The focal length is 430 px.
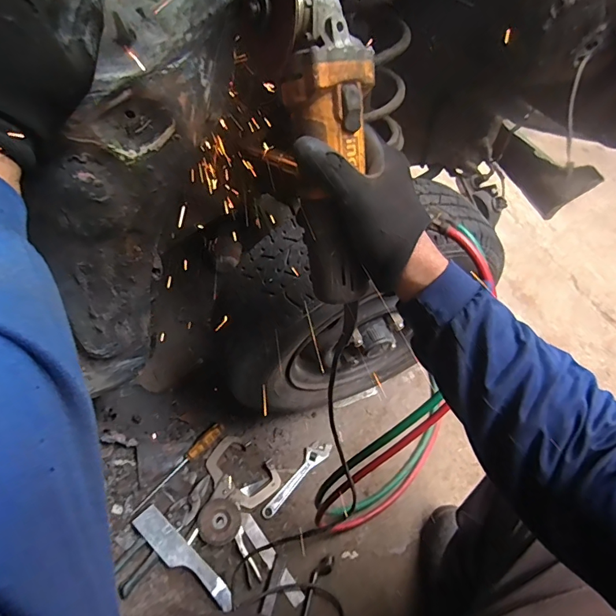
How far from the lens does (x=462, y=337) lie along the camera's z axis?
0.348m

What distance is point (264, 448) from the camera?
96.1 cm

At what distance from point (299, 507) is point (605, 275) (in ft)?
4.345

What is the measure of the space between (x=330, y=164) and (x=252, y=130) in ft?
1.138

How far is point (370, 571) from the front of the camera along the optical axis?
2.708 ft

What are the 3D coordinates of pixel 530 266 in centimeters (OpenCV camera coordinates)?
(77.9, -14.4, 148.7)

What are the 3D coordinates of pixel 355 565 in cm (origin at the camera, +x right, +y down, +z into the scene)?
(9.3, 50.2, 82.9)

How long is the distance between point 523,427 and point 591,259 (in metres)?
1.486

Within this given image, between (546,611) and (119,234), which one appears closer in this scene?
(119,234)

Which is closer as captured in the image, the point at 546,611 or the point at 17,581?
the point at 17,581

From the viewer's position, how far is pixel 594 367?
128.4 centimetres

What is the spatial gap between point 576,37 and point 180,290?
3.104 ft

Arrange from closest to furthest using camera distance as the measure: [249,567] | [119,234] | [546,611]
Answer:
[119,234] < [546,611] < [249,567]

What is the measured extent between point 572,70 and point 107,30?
632mm

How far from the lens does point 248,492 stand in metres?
0.893

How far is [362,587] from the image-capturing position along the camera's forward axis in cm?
81.0

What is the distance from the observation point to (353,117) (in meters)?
0.337

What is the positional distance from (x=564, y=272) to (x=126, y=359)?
4.833ft

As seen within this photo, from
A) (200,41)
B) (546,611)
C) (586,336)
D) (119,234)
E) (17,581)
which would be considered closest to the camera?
(17,581)

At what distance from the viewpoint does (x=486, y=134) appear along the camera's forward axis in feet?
2.960

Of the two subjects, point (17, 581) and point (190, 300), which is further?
point (190, 300)

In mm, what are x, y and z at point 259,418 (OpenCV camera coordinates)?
(-116, 261, 1008)

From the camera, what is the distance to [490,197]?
973 mm
